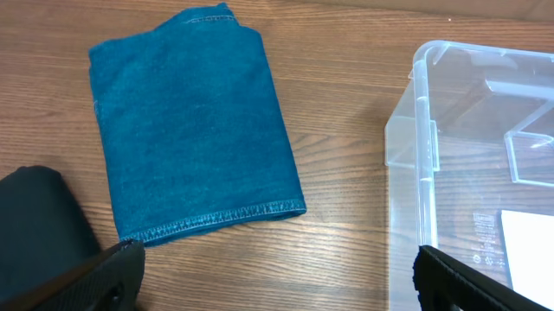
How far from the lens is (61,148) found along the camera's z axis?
0.384m

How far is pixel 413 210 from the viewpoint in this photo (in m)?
0.280

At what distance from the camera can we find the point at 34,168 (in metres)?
0.337

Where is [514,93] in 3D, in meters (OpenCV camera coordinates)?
(0.267, -0.071, 0.314)

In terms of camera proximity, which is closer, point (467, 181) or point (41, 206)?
point (41, 206)

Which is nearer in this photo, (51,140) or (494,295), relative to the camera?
(494,295)

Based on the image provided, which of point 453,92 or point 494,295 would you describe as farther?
point 453,92

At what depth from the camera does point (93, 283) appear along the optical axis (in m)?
0.070

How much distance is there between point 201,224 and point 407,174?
228mm

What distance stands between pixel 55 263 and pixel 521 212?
55.8 centimetres

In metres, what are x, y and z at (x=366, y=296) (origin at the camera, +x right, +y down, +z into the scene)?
(0.103, 0.163, 0.324)

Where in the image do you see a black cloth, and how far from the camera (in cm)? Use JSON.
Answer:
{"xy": [35, 229], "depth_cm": 30.7}

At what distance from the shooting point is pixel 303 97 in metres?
0.421

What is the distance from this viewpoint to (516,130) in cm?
37.5

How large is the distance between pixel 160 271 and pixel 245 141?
0.603 feet

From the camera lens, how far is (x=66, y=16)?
473 millimetres

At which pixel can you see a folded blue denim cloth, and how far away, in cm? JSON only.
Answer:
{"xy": [195, 130], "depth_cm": 33.4}

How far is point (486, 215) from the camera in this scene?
1.179 feet

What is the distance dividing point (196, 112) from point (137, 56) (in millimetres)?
122
